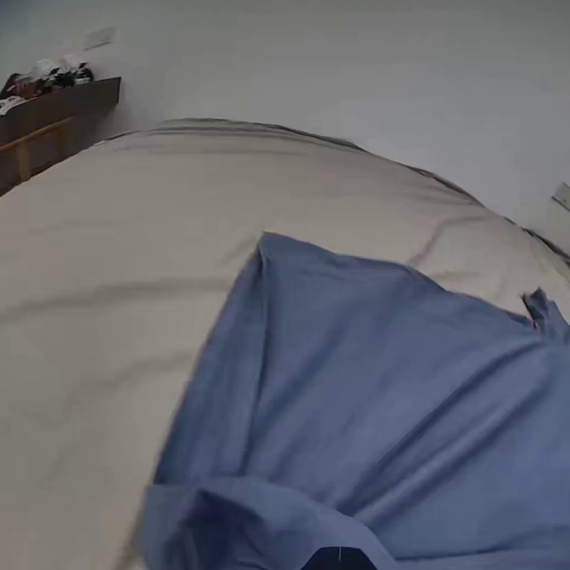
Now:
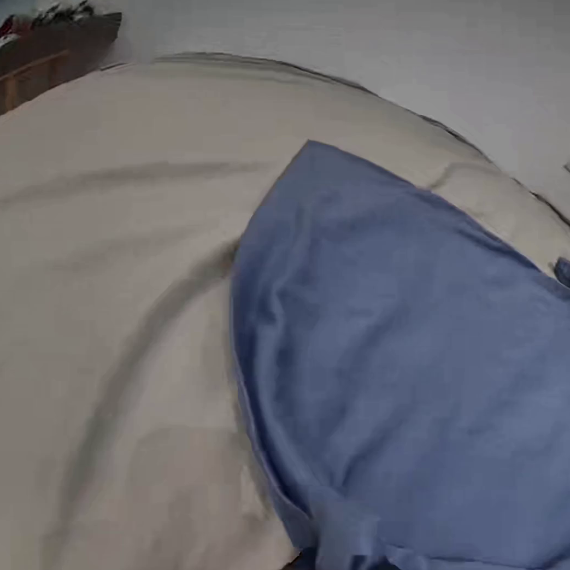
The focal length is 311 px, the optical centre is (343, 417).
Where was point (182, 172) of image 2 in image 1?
[193, 292]
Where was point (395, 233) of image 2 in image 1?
[380, 330]
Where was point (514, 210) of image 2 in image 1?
[503, 260]
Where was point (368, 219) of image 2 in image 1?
[355, 321]
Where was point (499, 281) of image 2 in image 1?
[479, 356]
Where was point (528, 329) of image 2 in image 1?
[506, 399]
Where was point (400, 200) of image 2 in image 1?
[385, 291]
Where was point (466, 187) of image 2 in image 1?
[453, 249]
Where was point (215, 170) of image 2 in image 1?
[220, 286]
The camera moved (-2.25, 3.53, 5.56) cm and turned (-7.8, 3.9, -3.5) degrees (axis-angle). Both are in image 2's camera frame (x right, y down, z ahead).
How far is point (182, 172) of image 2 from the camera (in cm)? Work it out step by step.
Same point in image 1: (193, 292)
Lens distortion: too large to triangulate
Depth ~ 18.1 cm
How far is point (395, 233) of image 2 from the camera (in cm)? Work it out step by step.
Same point in image 1: (380, 330)
Lens distortion: too large to triangulate
Depth ~ 24.4 cm
